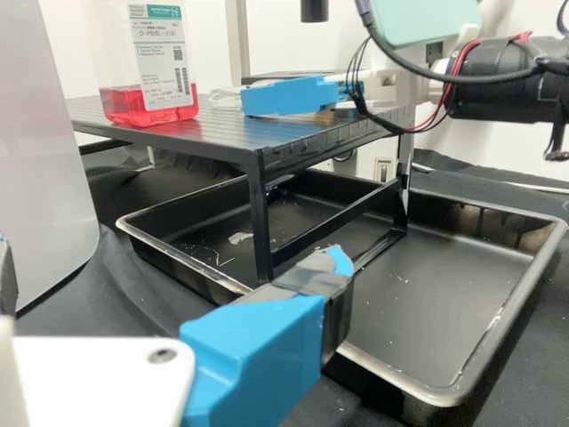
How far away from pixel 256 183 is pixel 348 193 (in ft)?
1.007

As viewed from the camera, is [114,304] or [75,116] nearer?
[114,304]

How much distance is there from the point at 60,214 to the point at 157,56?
0.180 metres

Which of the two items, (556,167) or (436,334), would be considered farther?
(556,167)

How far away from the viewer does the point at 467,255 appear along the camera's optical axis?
16.39 inches

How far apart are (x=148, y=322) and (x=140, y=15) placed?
25.2 centimetres

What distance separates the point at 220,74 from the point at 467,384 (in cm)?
90.2

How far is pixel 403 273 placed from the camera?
39.1 cm

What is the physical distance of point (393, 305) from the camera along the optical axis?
13.66 inches

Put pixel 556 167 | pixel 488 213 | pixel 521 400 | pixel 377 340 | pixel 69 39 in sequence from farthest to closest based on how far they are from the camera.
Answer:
pixel 69 39 → pixel 556 167 → pixel 488 213 → pixel 377 340 → pixel 521 400

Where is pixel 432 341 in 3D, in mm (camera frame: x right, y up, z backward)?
(114, -96, -305)

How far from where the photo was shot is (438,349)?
29.7 centimetres

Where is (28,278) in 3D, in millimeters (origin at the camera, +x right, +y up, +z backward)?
(-231, -58, -366)

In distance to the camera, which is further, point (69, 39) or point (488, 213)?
point (69, 39)

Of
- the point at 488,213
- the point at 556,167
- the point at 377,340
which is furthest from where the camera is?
the point at 556,167

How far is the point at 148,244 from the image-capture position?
404mm

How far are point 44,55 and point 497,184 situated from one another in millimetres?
589

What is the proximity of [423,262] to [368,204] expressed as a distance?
0.086 metres

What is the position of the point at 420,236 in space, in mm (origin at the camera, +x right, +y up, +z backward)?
(159, -25, -461)

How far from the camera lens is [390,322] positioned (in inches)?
12.86

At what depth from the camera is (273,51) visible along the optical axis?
0.874m

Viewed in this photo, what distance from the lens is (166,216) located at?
0.482m

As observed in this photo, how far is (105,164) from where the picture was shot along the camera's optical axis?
80.9 centimetres
